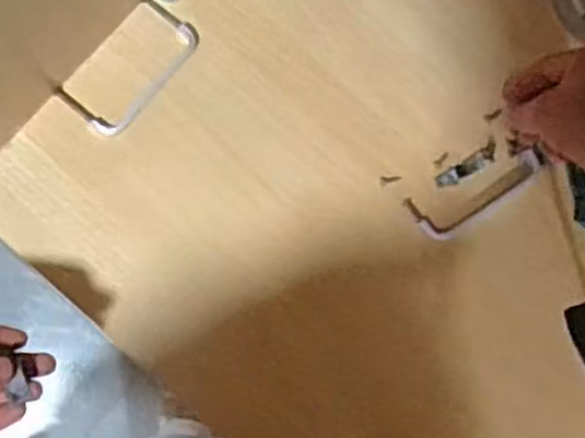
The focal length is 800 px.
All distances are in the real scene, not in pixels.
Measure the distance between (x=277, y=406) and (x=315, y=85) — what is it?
235 millimetres

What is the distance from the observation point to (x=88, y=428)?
122.7 centimetres

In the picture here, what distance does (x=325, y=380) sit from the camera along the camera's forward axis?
22.89 inches

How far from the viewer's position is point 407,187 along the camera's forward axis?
1.948 ft

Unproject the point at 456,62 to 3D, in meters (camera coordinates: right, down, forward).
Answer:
(0.124, -0.119, 0.613)

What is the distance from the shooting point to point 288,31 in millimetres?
594

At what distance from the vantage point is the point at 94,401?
122.7cm

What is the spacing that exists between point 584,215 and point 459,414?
0.535 feet

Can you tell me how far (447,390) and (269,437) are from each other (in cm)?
13.0

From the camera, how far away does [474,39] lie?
616 mm

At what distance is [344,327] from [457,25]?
0.801 feet

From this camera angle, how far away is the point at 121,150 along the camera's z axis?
564 millimetres

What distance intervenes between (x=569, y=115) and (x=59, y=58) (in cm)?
34.6

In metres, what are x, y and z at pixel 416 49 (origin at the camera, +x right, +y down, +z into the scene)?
(0.093, -0.129, 0.611)

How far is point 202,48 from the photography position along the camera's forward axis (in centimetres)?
57.9

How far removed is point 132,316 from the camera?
561 millimetres

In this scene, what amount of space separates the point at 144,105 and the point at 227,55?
72 millimetres

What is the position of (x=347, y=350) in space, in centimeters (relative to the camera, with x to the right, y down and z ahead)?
(3.8, 9.3, 58.4)
